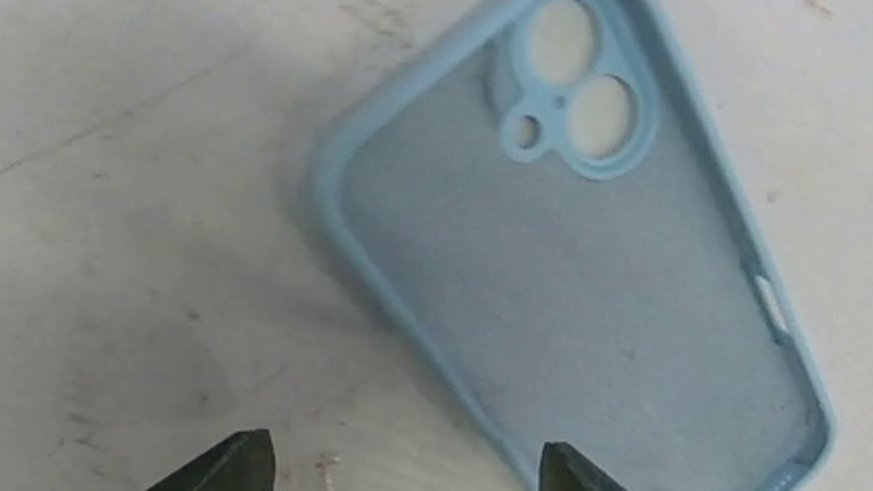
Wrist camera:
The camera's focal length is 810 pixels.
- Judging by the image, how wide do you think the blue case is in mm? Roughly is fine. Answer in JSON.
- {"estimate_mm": 79}
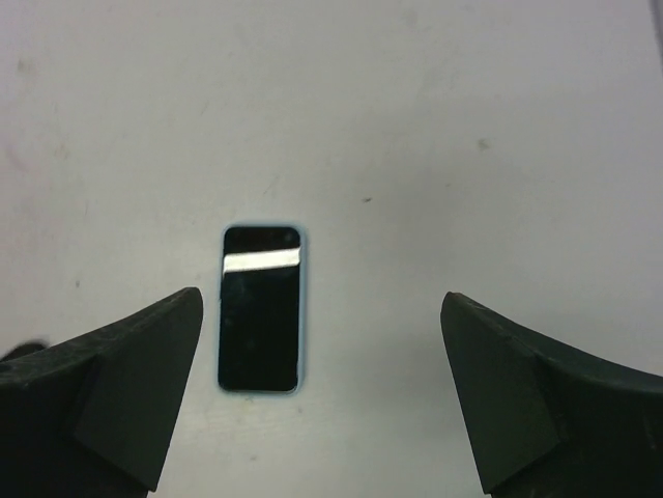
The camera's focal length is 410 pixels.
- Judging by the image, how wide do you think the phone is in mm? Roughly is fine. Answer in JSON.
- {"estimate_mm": 72}
